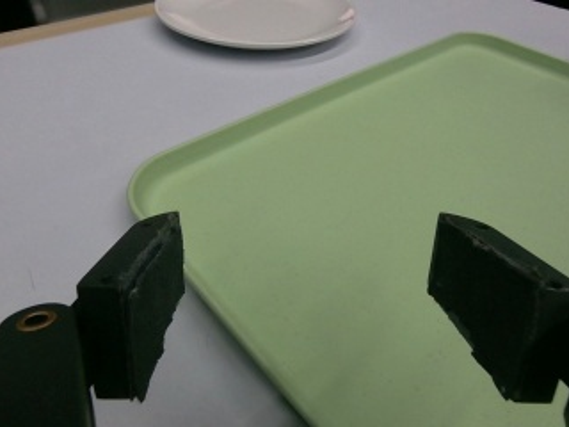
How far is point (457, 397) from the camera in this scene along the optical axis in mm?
152

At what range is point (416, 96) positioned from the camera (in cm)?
31.5

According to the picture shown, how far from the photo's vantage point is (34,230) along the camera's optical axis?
0.196 metres

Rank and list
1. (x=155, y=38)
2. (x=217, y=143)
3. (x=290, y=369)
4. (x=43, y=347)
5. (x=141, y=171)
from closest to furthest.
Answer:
(x=43, y=347), (x=290, y=369), (x=141, y=171), (x=217, y=143), (x=155, y=38)

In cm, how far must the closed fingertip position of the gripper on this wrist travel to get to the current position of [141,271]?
5.4

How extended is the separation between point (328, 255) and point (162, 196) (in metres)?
0.095

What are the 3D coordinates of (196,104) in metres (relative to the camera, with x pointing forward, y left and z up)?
(0.292, 0.067, 0.083)

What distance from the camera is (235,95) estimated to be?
12.00 inches

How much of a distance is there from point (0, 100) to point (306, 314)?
10.71 inches

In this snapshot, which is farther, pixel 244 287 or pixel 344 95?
pixel 344 95

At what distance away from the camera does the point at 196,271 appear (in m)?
0.180

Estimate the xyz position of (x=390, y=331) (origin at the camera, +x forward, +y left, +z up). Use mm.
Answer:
(169, -46, -51)

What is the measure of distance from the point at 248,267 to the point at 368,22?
37.1cm

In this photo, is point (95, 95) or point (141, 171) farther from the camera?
point (95, 95)

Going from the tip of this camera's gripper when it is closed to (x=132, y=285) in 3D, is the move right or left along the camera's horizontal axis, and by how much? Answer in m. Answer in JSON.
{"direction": "left", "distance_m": 0.034}

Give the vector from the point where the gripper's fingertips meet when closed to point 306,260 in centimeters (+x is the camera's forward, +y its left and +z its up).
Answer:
(7.8, -0.4, -1.6)

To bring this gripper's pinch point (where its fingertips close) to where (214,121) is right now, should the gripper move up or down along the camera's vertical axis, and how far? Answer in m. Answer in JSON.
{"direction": "up", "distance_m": 0.073}

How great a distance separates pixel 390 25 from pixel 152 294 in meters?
0.451

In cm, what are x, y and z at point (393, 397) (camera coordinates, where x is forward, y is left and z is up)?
(15.0, -4.2, -7.1)

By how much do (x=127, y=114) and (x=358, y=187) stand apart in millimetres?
172

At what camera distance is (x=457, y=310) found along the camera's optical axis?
89mm

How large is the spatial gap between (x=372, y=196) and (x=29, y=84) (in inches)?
10.75

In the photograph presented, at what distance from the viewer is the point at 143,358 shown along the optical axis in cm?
7.1

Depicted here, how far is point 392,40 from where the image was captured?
40.9 cm

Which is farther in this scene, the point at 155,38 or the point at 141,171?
the point at 155,38

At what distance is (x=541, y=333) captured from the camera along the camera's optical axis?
0.070m

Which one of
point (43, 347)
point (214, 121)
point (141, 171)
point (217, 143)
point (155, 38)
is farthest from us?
point (155, 38)
